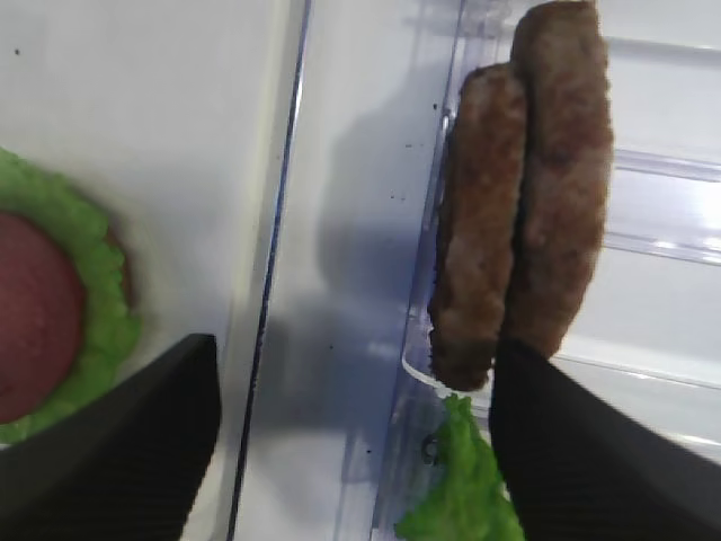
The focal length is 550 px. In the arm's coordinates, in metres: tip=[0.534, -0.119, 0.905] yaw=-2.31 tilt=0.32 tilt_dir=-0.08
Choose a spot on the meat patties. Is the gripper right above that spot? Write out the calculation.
Meat patties: at (487, 192)
Going straight down, the gripper lands at: (408, 289)
Gap right in the picture ≈ 0.026 m
Gap up in the picture ≈ 0.038 m
Picture right, in the arm's axes = (cos(yaw), sin(yaw)) = (cos(-2.31), sin(-2.31)) = (-0.674, -0.739)
Picture up, in the arm's axes = (-sin(yaw), cos(yaw)) = (0.739, -0.674)
Move = gap right × picture right + gap up × picture up = 0.026 × (-0.674, -0.739) + 0.038 × (0.739, -0.674) = (0.011, -0.045) m
Goal = tip + move = (0.534, -0.119) + (0.011, -0.045) = (0.545, -0.164) m
Distance to move = √(0.011² + (-0.045)²) = 0.046 m
Lined up (within 0.02 m)? 0.046 ≥ 0.02, so no
